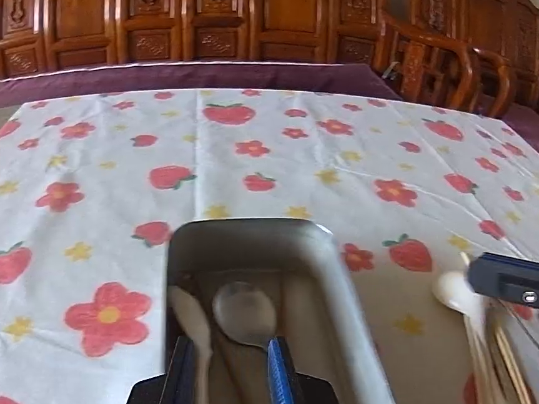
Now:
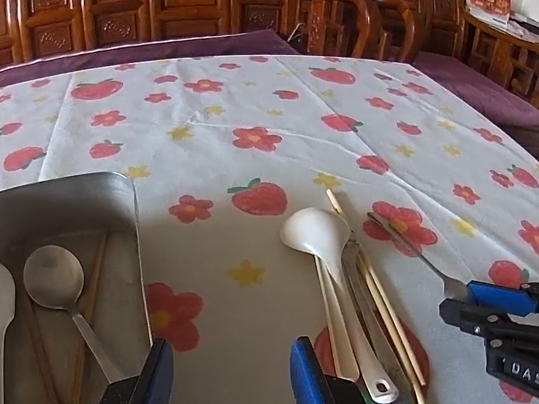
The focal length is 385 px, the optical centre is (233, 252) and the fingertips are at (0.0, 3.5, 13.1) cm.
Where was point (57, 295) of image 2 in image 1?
[257, 334]
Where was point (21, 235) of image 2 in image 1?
[196, 265]
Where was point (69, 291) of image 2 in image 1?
[268, 330]
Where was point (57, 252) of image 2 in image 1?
[251, 291]
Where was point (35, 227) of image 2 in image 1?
[213, 260]
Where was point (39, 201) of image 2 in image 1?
[230, 236]
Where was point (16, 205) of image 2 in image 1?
[206, 237]
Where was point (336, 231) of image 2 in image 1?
[478, 294]
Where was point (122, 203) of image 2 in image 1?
[310, 249]
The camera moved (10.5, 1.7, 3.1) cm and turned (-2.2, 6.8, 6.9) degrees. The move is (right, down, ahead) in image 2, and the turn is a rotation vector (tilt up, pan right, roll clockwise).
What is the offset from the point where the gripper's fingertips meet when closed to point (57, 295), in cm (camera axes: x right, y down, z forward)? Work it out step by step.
Same point in image 1: (257, 334)
Lens distortion: too large to triangulate
Estimated depth ≈ 24.0 cm
Right of the camera ≈ -11.9 cm
Down from the camera ≈ 2.9 cm
From the fingertips = (right, down, depth) − fingertips = (-11.9, 2.9, 24.0) − (0.0, 3.5, 13.1) = (-11.9, -0.6, 10.9) cm
Between the fingers? no
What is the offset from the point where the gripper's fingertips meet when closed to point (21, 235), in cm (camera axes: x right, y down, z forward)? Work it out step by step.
Same point in image 1: (196, 265)
Lens distortion: too large to triangulate
Estimated depth ≈ 26.9 cm
Right of the camera ≈ -16.6 cm
Down from the camera ≈ -1.4 cm
From the fingertips = (right, down, depth) − fingertips = (-16.6, -1.4, 26.9) − (0.0, 3.5, 13.1) = (-16.6, -4.9, 13.8) cm
Between the fingers? no
